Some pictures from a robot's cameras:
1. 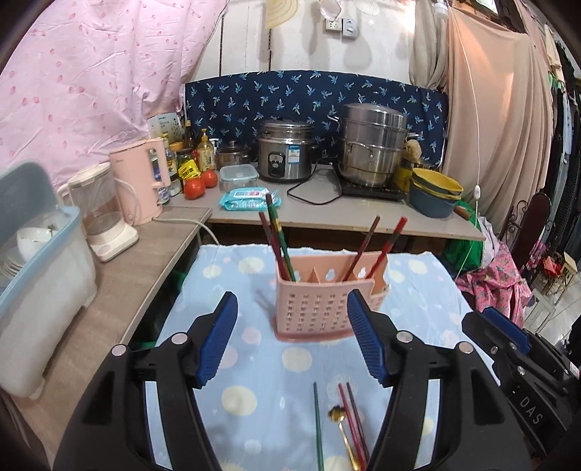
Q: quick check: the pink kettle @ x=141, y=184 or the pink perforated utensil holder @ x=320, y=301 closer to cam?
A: pink perforated utensil holder
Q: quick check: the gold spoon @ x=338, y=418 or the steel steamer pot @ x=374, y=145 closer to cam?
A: gold spoon
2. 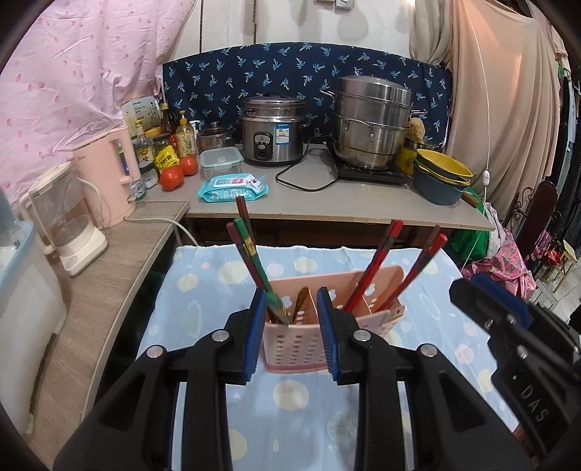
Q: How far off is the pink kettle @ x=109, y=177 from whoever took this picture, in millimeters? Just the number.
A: 415
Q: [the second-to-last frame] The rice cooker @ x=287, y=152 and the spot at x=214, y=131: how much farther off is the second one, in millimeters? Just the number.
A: 261
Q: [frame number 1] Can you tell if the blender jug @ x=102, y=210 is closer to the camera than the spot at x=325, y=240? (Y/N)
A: Y
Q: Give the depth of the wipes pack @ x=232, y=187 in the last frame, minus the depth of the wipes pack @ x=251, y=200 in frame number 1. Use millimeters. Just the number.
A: -117
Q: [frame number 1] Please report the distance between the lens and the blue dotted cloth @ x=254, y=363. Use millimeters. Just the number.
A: 319
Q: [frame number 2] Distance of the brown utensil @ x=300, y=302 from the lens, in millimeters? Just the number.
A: 268
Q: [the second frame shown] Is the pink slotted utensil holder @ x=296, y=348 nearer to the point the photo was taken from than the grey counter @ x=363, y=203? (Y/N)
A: Y
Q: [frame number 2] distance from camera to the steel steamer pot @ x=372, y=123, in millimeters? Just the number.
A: 618
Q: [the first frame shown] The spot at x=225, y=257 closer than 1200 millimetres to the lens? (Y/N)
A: Y
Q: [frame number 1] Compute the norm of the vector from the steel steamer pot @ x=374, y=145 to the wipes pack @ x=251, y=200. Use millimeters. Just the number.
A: 493
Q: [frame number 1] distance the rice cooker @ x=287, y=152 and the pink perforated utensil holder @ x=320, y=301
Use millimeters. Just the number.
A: 695
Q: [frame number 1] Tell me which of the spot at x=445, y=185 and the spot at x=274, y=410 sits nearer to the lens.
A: spot at x=274, y=410
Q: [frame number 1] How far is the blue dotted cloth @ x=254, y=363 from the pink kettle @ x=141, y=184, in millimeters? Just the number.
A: 566
